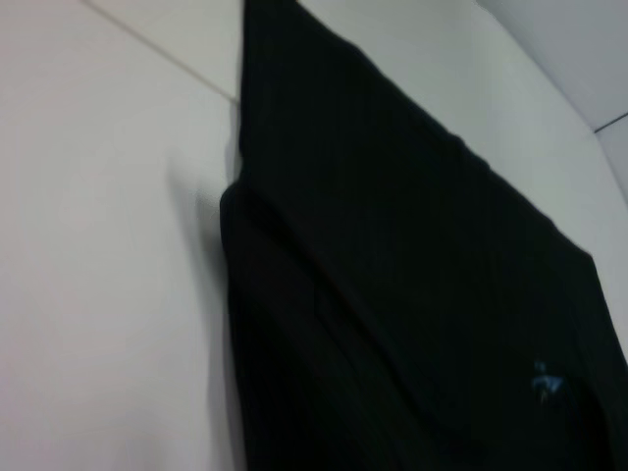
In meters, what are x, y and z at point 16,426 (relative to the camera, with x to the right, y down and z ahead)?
(-0.086, 0.055, 0.178)

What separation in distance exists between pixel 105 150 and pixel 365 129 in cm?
22.6

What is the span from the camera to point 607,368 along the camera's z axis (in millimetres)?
569

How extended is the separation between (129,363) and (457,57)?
0.602 metres

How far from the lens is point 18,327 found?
19.2cm

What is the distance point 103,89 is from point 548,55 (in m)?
0.914

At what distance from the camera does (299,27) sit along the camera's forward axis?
430mm

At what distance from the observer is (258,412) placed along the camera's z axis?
0.805 ft

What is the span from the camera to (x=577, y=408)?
46.7cm

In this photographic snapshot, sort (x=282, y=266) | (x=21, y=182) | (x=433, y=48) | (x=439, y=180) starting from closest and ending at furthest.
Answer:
1. (x=21, y=182)
2. (x=282, y=266)
3. (x=439, y=180)
4. (x=433, y=48)

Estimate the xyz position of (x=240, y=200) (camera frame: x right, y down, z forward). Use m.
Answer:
(-0.032, -0.019, 0.292)

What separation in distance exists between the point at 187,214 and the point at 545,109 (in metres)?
0.782

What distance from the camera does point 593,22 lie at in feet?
3.126

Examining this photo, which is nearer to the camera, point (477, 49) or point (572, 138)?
point (477, 49)

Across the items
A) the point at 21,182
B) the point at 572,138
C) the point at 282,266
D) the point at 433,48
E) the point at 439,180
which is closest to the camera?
the point at 21,182

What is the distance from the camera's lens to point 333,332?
0.294m

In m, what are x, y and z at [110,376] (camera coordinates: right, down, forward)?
(-0.068, 0.047, 0.208)

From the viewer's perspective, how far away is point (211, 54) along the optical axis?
1.113ft

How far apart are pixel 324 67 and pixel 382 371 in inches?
9.03

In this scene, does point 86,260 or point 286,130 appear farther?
point 286,130

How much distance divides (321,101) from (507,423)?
0.242 m

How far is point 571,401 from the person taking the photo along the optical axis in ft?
1.523

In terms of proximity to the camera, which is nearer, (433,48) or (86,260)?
(86,260)
